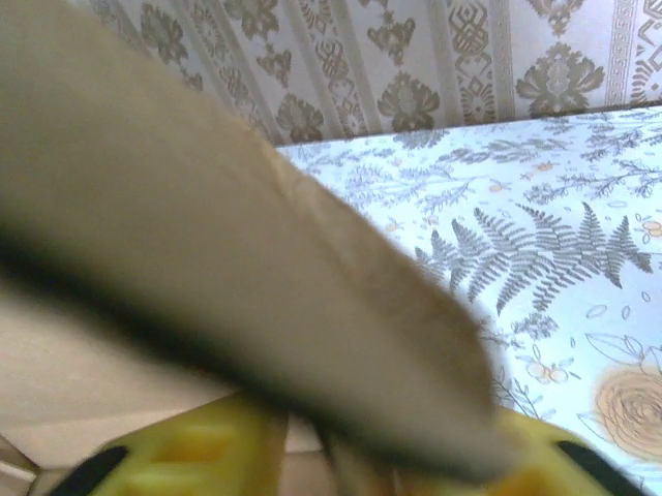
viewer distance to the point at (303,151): 19.2 inches
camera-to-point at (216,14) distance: 17.4 inches
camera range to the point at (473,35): 14.1 inches
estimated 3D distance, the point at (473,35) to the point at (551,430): 14.9 inches
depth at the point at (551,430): 2.6 inches
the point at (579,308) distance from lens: 8.9 inches
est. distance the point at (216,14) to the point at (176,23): 2.4 inches
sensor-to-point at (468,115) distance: 16.3 inches
